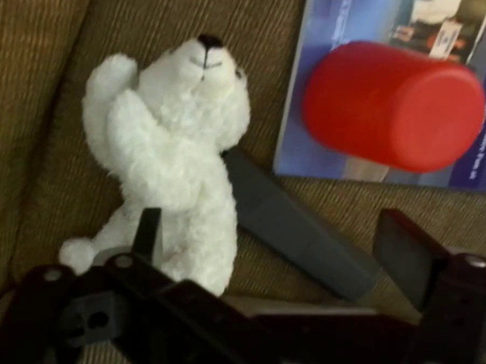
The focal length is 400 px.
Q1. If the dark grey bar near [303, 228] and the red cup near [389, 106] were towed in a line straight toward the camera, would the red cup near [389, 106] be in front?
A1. yes

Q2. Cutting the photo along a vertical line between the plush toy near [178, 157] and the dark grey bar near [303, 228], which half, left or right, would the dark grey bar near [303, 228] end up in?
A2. right

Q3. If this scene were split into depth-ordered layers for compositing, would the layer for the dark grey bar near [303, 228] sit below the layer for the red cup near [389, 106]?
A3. yes

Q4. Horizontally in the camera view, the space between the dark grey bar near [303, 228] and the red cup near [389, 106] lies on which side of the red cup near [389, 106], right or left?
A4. left

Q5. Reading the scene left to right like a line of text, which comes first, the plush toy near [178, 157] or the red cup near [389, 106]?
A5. the plush toy

